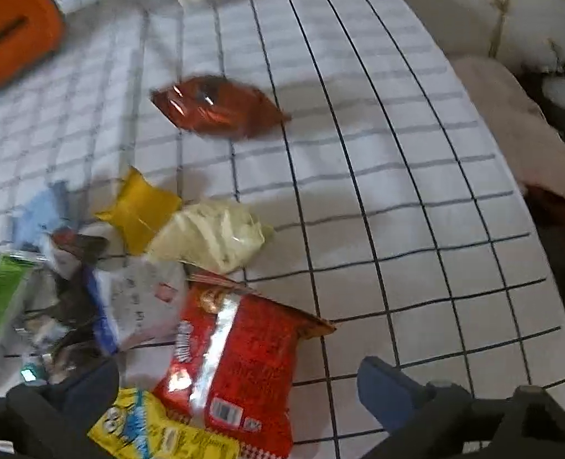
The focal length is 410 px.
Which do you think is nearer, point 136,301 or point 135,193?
point 136,301

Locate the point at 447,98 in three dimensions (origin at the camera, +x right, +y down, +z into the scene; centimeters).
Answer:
(15.8, -12.6, 35.8)

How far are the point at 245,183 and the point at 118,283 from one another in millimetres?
128

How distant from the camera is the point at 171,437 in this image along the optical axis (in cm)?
22.4

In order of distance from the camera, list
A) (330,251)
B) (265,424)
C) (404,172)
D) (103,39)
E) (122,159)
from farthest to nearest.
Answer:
(103,39) → (122,159) → (404,172) → (330,251) → (265,424)

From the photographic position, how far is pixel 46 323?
0.836ft

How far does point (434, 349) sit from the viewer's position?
250 millimetres

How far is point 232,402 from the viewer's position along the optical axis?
0.734ft

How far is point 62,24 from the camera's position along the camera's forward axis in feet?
1.461

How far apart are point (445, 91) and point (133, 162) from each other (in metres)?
0.301

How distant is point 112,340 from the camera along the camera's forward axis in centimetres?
24.5

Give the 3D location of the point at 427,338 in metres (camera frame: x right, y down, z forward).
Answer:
(0.097, 0.069, 0.254)

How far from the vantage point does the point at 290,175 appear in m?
0.329

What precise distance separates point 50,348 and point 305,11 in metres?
0.445

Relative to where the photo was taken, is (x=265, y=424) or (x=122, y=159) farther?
(x=122, y=159)

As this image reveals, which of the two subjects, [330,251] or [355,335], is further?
[330,251]

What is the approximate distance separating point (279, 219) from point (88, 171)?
0.631 ft

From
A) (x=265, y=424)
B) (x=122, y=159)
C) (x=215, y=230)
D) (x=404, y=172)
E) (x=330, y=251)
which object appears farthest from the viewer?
(x=122, y=159)

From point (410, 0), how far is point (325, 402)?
647mm

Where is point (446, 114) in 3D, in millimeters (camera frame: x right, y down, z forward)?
(151, -107, 347)

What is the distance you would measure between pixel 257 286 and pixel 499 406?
21.8 centimetres

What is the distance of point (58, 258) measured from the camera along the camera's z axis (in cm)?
27.4

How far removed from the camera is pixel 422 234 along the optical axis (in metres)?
0.290
